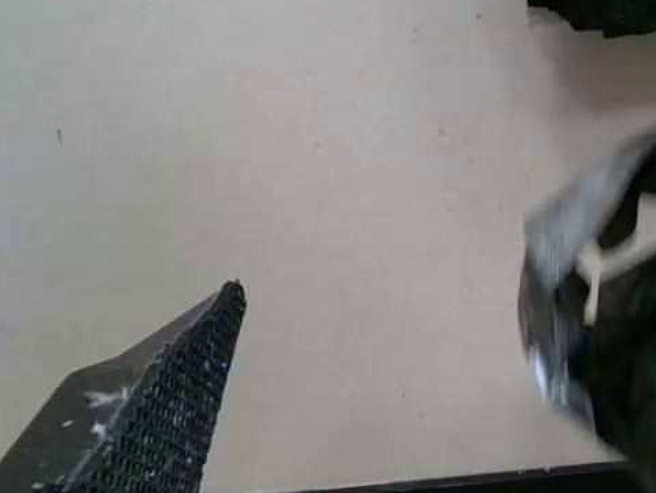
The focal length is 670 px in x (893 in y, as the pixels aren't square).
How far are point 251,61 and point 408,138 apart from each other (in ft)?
0.467

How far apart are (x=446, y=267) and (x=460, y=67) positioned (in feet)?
0.462

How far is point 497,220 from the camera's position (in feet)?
1.972

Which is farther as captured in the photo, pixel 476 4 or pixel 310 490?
pixel 310 490

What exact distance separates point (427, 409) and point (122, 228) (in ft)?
1.029

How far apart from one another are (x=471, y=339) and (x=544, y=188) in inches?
5.21

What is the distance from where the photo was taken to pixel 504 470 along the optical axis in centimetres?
67.5

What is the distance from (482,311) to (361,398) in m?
0.138

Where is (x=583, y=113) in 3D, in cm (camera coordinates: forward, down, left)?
(56.2, -8.9, -22.6)

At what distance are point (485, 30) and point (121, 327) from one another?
15.74 inches

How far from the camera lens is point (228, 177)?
626 millimetres

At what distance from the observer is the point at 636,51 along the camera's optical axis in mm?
540

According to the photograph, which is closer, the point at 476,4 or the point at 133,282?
the point at 476,4

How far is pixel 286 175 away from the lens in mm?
618

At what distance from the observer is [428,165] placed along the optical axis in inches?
23.47

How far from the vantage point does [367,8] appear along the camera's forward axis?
1.857 feet

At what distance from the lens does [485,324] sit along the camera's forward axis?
63.2 cm

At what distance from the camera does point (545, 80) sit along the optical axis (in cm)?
55.9

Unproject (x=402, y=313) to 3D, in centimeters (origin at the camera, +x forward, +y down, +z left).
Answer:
(64.0, 4.8, -7.3)

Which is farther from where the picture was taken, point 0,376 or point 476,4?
point 0,376

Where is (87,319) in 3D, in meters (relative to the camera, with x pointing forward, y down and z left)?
(0.685, 0.052, 0.222)
